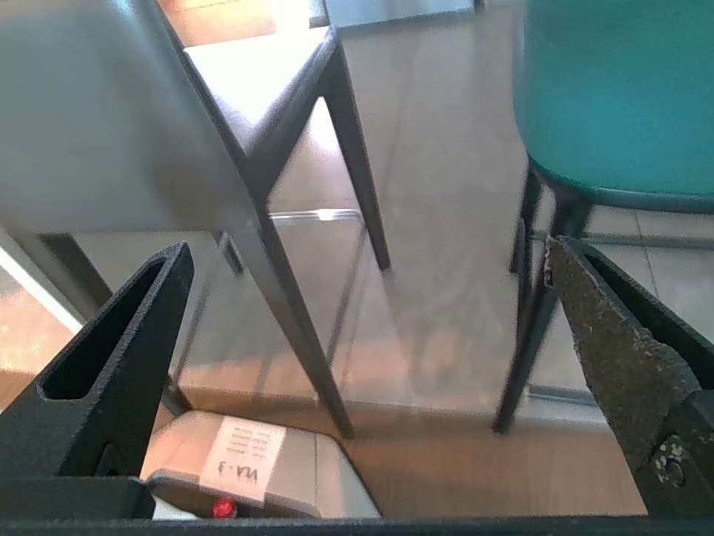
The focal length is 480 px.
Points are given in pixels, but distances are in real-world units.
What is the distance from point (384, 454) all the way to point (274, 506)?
1.008 ft

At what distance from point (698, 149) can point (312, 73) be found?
1.504ft

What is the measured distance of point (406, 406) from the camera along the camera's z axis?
34.98 inches

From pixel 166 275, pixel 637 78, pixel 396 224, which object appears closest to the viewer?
pixel 166 275

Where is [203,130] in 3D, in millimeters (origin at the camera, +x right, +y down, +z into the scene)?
(-137, -122, 416)

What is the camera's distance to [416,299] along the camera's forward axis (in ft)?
3.417

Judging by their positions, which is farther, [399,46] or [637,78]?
[399,46]

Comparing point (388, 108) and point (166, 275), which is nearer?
point (166, 275)

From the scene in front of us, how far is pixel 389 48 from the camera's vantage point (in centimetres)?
182.4

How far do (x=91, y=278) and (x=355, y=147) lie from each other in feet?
1.592

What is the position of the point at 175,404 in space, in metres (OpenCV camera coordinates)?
(-0.352, 0.264, 0.895)

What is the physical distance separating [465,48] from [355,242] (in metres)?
0.952

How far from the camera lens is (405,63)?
1719 millimetres

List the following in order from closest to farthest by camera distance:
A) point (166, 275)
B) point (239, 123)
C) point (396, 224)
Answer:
point (166, 275), point (239, 123), point (396, 224)

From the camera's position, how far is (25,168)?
0.481 metres

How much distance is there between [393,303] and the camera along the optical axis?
104.8cm

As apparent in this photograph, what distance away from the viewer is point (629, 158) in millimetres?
370

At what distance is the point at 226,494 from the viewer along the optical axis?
595mm

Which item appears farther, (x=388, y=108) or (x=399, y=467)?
(x=388, y=108)

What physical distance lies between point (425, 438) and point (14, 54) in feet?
2.565

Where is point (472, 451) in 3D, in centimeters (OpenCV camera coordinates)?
(19.6, 31.3, 81.2)

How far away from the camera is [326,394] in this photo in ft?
2.470

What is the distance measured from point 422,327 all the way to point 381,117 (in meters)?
0.813
